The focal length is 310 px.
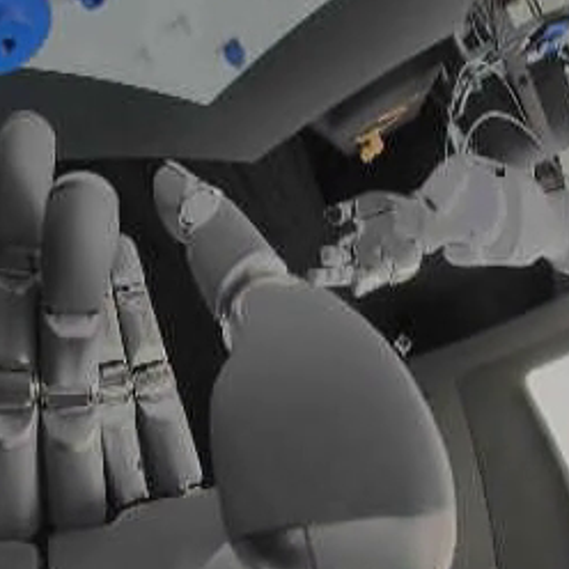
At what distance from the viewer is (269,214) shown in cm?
158.9

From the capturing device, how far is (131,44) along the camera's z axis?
0.676 feet

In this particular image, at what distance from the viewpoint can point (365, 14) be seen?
15.25 inches

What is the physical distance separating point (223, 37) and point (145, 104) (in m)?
0.107

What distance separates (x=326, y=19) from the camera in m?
0.357

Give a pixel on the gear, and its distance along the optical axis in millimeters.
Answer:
(1, 21), 92 millimeters

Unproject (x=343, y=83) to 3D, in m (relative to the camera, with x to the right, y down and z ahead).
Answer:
(0.136, -0.337, 0.616)

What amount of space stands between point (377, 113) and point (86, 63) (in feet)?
5.474

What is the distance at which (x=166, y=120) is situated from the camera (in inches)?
14.32

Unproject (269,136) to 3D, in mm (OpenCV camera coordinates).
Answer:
(-26, -272, 688)

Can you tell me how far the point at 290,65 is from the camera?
423mm

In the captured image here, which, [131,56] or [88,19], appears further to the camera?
[131,56]

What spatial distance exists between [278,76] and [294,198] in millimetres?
1548

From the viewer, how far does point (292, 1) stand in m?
0.276

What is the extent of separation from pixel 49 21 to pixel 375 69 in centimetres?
65.3

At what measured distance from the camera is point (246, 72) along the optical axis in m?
0.376

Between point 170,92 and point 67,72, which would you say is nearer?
point 67,72
